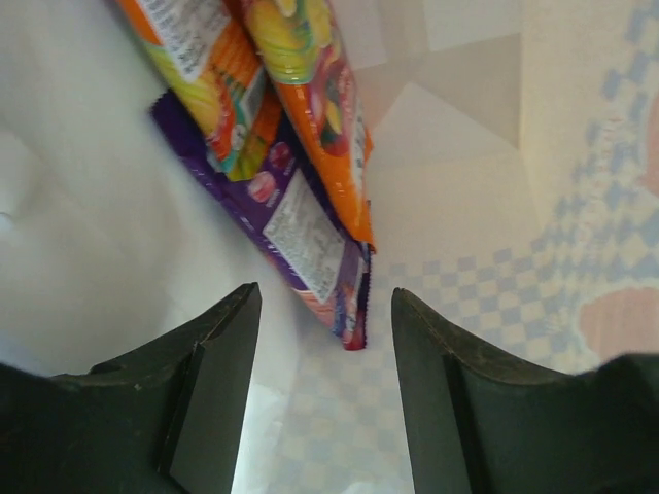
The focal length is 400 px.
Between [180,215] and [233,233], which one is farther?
[233,233]

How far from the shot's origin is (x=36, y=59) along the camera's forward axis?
10.9cm

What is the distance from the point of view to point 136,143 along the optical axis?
0.459 feet

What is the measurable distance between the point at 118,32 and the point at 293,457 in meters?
0.213

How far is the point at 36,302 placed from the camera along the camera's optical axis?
10.4 centimetres

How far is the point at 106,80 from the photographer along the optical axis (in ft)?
0.425

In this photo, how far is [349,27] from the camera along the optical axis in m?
0.261

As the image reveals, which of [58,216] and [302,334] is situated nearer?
[58,216]

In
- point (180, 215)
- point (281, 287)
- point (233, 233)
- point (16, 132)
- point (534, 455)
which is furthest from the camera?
point (281, 287)

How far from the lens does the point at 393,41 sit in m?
0.260

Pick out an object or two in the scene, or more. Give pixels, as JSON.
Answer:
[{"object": "paper bag", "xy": [577, 256]}, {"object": "purple packet", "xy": [299, 222]}]

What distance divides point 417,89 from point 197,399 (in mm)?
249

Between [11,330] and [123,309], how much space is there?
3.4 centimetres

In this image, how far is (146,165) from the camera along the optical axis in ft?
0.471

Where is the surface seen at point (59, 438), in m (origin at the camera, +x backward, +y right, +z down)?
(-0.046, -0.031, 0.022)

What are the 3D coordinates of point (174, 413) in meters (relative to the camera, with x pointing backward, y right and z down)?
(-0.070, -0.027, 0.029)

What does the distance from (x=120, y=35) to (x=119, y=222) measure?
0.065 m

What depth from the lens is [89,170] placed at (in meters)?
0.122
